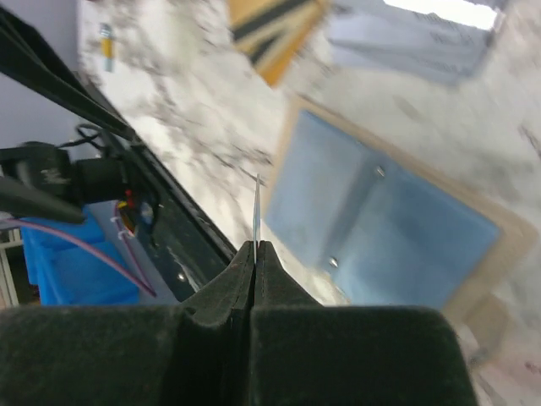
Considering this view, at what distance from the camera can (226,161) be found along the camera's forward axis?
1.002 ft

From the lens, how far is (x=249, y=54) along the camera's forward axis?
251 millimetres

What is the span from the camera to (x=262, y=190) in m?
0.275

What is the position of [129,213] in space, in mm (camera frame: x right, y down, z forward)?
(-215, 13, 498)

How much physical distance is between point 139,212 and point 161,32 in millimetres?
239

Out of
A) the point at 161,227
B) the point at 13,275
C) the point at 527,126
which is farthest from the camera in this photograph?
the point at 13,275

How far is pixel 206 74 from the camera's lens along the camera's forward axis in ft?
0.995

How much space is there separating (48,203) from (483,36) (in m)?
0.204

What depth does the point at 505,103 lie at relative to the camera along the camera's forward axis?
0.145 meters

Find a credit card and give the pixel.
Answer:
(256, 211)

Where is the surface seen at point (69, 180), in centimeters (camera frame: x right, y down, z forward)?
(-25.4, -3.0, 41.2)

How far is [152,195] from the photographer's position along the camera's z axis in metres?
0.427

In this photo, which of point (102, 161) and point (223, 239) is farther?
point (102, 161)

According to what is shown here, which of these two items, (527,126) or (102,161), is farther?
(102,161)

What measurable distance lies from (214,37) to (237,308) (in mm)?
272

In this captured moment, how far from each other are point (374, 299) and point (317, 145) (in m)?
0.101

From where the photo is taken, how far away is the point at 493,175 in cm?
15.3

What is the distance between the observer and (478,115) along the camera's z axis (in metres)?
0.153
